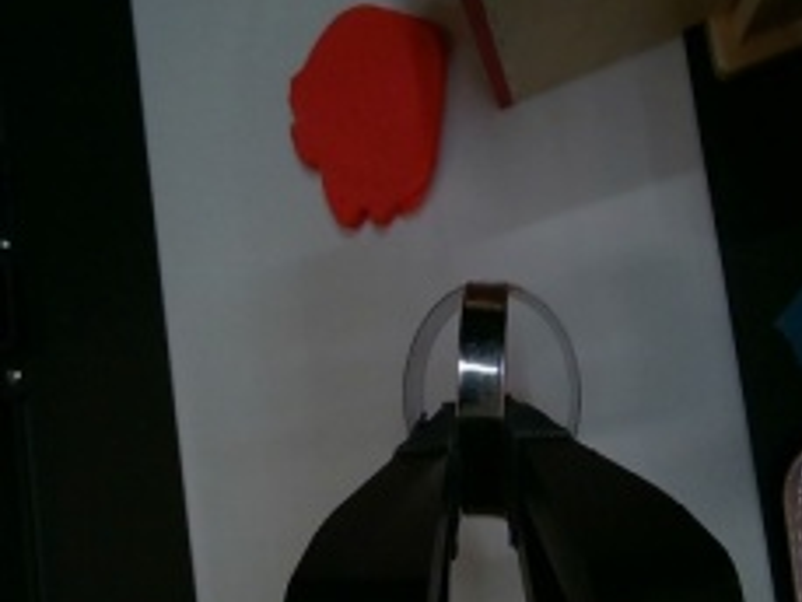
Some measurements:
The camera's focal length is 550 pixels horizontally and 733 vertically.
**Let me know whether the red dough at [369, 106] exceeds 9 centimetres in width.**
No.

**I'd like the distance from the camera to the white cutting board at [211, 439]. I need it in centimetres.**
Roughly 25.2 centimetres from the viewpoint.

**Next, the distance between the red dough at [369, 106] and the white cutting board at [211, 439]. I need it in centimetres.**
It's about 13.4 centimetres.

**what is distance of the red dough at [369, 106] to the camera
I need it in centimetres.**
It's roughly 23.6 centimetres from the lens.

